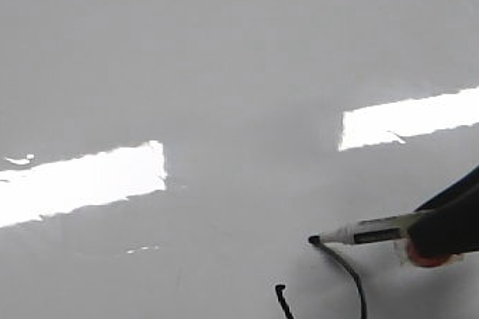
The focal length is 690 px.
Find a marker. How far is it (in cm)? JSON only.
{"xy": [386, 229], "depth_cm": 42.3}
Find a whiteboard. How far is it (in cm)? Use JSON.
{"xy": [37, 125], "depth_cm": 40.1}
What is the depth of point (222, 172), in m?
0.447
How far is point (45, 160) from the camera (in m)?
0.394
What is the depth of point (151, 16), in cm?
47.3
